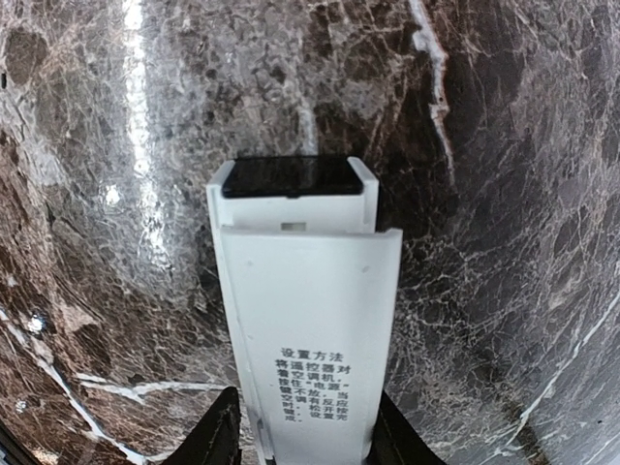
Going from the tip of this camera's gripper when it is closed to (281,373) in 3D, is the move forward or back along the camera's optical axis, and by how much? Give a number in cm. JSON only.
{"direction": "back", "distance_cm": 3.2}

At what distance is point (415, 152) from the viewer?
75 mm

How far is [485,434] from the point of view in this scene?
13.9 centimetres

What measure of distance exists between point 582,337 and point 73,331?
0.706ft

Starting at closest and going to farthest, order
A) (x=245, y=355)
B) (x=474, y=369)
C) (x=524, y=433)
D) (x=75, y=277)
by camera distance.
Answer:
(x=245, y=355) → (x=75, y=277) → (x=474, y=369) → (x=524, y=433)

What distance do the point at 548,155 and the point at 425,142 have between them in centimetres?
4.1

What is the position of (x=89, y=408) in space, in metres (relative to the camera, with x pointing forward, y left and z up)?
(0.117, 0.098, -0.081)

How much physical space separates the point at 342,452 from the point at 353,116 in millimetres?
84

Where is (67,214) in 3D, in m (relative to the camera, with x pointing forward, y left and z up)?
(0.078, 0.066, 0.005)

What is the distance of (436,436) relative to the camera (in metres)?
0.13

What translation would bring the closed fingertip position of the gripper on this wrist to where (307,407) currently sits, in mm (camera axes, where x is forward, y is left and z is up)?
(-28, -1, 14)

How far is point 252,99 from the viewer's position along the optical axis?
6.9cm

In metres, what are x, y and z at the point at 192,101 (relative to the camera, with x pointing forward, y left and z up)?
(0.068, 0.024, 0.030)

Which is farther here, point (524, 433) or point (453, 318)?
point (524, 433)

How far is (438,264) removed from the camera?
3.50 inches

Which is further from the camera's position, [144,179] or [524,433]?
[524,433]

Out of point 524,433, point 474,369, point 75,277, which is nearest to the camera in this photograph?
point 75,277

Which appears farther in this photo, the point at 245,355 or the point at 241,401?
the point at 241,401

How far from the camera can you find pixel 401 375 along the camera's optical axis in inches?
4.28

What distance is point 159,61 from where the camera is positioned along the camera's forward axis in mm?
64

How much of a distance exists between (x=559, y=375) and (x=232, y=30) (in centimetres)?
19.6

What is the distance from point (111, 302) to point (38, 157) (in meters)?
0.05

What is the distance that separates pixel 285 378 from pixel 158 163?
0.06m

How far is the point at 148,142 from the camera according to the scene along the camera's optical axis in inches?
2.82

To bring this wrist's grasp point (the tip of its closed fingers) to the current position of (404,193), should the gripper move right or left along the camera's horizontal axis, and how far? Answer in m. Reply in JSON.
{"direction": "right", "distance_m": 0.025}

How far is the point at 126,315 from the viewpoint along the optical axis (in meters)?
0.09

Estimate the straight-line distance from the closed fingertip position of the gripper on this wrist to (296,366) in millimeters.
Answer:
42
